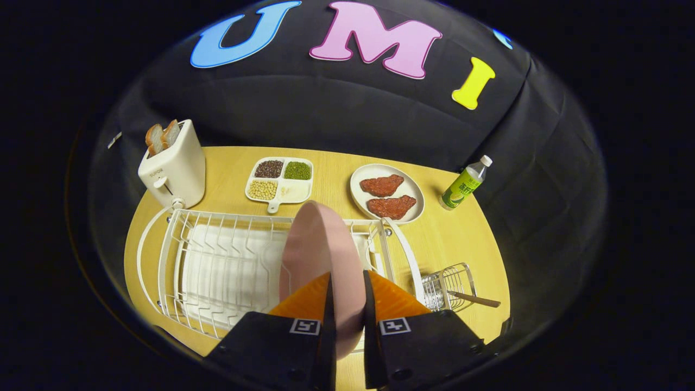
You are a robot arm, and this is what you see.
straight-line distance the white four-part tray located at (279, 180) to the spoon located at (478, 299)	50.9 centimeters
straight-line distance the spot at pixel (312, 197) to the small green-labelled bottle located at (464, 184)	40.0 centimeters
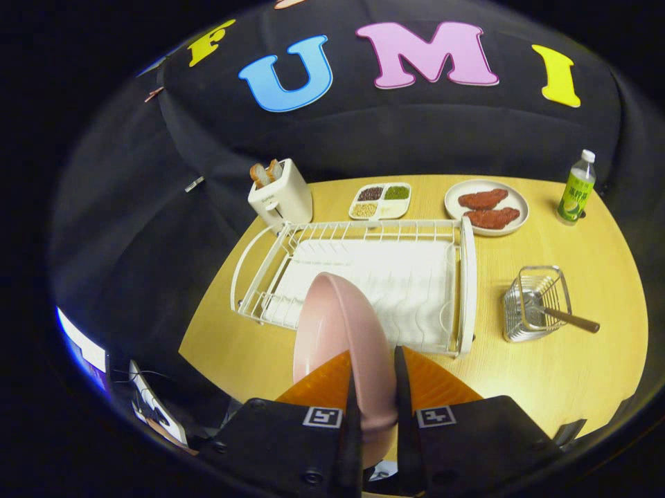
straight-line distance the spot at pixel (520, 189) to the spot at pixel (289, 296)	67.3 centimeters
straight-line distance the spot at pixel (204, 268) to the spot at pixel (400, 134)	104.2 centimeters
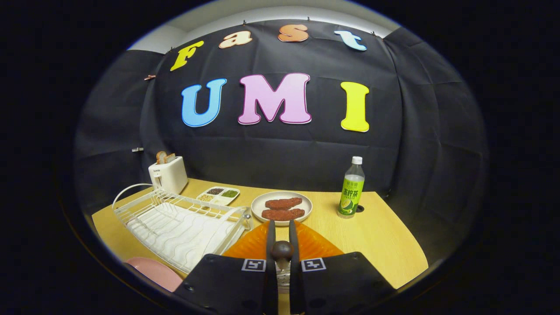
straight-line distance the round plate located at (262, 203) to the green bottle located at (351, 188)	31.0 centimeters
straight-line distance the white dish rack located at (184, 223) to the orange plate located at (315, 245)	42.4 centimeters
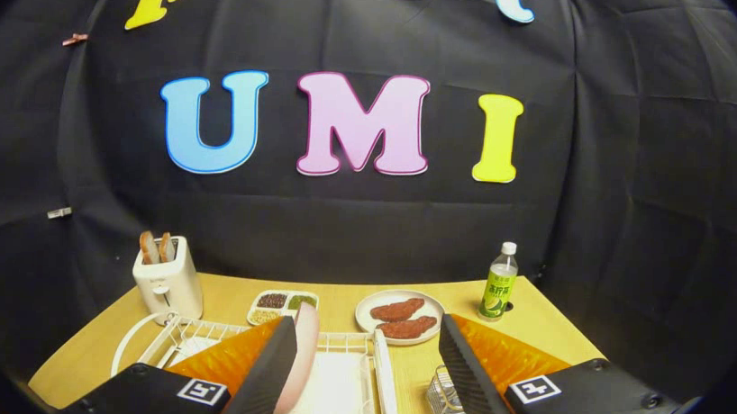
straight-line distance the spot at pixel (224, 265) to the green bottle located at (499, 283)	75.1 centimeters
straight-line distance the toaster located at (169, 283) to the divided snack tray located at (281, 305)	27.3 centimeters
